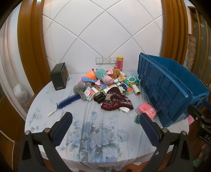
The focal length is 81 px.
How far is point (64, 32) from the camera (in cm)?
64.1
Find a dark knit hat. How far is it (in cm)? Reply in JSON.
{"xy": [116, 100], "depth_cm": 52.9}
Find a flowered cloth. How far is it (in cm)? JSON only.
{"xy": [100, 139], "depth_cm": 36.3}
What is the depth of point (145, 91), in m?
0.59
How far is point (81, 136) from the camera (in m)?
0.37
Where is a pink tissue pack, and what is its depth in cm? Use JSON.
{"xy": [147, 109], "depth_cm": 43.0}
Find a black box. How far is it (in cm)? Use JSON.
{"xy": [59, 77], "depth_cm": 62.6}
